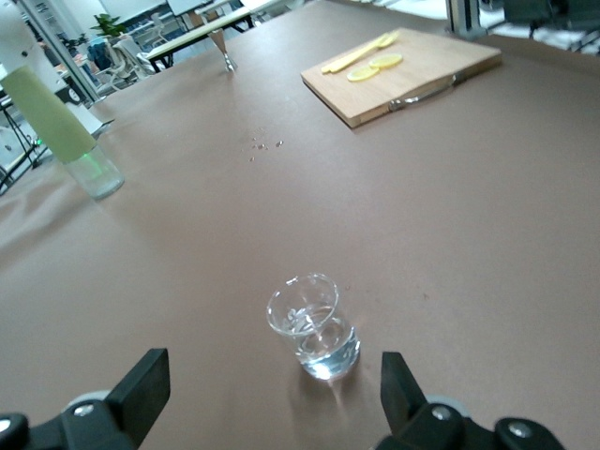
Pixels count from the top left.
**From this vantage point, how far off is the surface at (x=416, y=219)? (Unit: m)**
0.331

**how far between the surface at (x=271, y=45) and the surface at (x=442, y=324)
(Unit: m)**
1.210

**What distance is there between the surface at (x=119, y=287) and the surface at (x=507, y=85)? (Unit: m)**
0.540

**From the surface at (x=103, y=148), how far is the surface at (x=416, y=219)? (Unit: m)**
0.931

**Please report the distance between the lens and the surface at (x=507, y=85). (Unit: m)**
0.459

